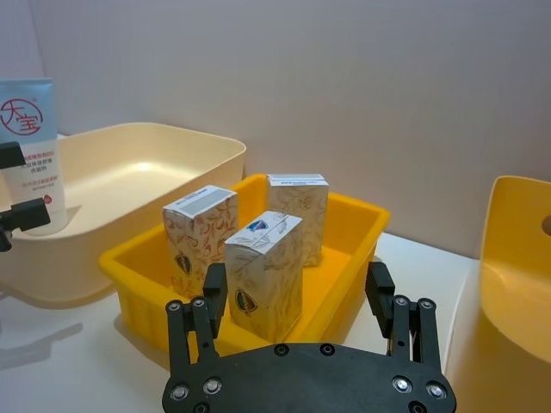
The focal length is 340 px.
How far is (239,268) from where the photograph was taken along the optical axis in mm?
242

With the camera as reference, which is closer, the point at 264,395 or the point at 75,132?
the point at 264,395

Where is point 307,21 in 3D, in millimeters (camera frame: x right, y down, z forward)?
(39, -233, 423)

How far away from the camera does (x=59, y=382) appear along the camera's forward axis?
24.9 cm

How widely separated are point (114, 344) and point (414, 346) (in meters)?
0.247

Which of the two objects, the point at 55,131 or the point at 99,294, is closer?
the point at 99,294

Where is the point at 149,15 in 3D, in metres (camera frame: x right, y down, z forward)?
(-0.203, -0.305, 0.534)

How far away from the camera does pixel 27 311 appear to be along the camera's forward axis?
0.303 metres

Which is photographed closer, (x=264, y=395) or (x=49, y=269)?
(x=264, y=395)

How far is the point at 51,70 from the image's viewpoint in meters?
0.713

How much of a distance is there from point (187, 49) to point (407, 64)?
331mm

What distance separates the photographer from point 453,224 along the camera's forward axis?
43.3cm

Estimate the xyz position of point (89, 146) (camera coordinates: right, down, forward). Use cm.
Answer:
(-29.8, -9.5, 53.5)

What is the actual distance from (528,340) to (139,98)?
0.663 meters

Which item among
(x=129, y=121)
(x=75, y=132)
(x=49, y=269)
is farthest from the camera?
(x=75, y=132)

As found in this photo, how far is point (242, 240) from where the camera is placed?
24.0 cm

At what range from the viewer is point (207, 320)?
0.461ft

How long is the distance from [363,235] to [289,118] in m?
0.204

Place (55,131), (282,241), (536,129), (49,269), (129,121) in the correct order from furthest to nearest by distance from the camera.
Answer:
(129,121)
(55,131)
(536,129)
(49,269)
(282,241)

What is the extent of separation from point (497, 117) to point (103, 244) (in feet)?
1.389

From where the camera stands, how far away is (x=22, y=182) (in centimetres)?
37.1

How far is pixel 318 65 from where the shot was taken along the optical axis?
0.438m

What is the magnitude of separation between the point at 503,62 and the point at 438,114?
3.03 inches
